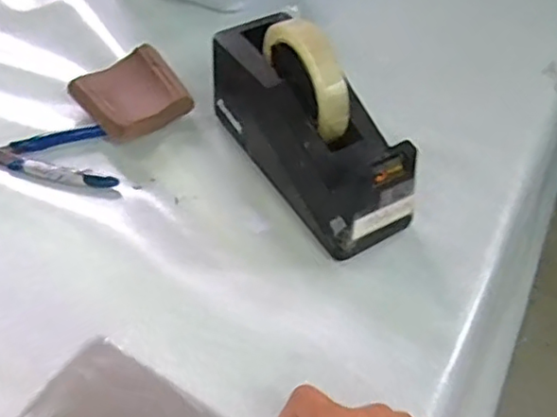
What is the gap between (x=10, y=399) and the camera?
1.368 ft

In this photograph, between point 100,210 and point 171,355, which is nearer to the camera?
point 171,355

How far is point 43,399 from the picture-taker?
417 millimetres

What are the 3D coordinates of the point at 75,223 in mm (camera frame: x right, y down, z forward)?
(-160, 12, 503)

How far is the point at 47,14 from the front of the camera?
0.695 metres

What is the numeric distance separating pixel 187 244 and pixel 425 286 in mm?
185

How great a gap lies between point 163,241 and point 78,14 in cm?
33.7

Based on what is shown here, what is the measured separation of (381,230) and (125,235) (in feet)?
0.659

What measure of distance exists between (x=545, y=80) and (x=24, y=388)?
0.557 meters

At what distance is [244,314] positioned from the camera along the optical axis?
0.456m

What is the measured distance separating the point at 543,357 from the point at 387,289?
1.027 metres

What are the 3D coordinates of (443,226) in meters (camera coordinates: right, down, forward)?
(0.137, 0.015, 0.522)

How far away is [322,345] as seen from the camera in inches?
17.61

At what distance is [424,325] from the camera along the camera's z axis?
18.16 inches

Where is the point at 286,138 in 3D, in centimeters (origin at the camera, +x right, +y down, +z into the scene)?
(0.6, -5.4, 49.2)

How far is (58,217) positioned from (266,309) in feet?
0.601

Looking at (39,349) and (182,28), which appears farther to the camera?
(182,28)

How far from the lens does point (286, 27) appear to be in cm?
48.3

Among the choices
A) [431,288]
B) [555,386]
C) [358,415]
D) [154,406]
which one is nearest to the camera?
[358,415]

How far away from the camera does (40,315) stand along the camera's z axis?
0.451m

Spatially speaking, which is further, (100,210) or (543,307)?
(543,307)

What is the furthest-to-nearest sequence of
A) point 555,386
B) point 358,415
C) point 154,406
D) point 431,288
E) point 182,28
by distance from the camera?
point 555,386 → point 182,28 → point 431,288 → point 154,406 → point 358,415

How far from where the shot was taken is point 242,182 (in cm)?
54.4
